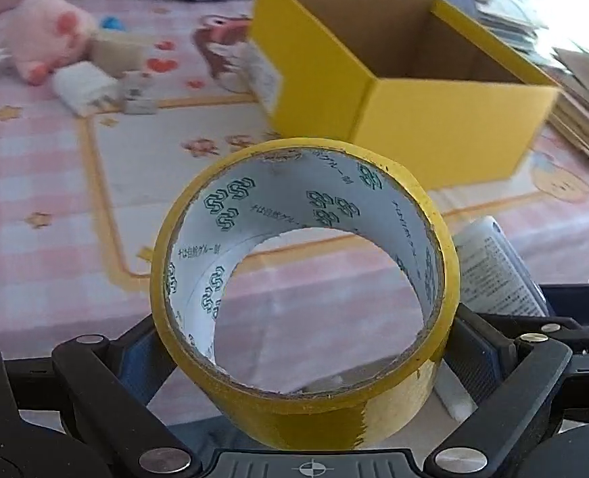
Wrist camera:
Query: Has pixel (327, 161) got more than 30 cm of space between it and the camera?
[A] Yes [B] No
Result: B
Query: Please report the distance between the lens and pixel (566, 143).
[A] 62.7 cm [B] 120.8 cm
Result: A
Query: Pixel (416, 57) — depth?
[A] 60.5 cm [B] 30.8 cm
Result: A
